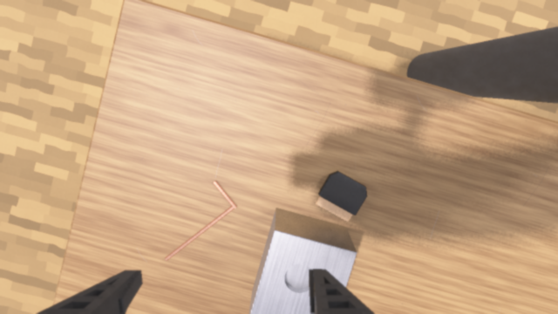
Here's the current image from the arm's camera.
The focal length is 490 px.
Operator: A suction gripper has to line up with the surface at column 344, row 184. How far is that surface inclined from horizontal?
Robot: 4°
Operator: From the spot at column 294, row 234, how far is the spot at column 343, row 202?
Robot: 7 centimeters
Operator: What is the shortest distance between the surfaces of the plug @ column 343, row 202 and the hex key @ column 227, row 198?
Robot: 7 centimeters
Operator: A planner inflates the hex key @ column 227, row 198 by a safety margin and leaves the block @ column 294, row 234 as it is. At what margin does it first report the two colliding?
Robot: 3 centimeters
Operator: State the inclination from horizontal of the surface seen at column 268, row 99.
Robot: 0°
